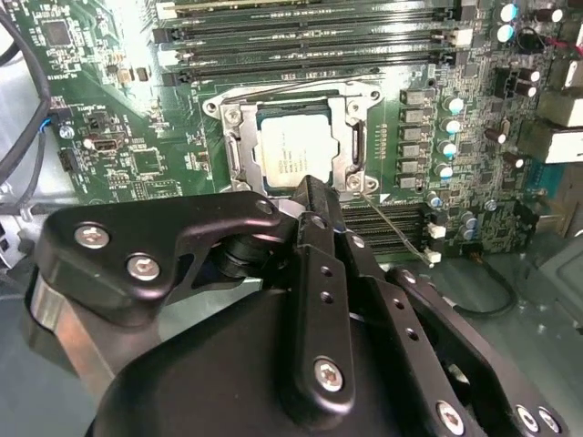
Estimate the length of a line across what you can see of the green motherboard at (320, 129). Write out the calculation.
Physical size ≈ 28.5 cm
Opposite edges: (55, 129), (520, 129)
Size in pixels = 520 - 55 = 465 px
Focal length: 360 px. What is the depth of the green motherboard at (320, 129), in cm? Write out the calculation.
Depth = focal length · physical size / size in pixels = 360 · 28.5 / 465 = 22.1 cm
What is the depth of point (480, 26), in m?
0.194
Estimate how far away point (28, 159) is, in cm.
23.8
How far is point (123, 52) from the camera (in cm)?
19.6
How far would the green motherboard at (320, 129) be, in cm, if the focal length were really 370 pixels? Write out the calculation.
Depth = focal length · physical size / size in pixels = 370 · 28.5 / 465 = 22.7 cm
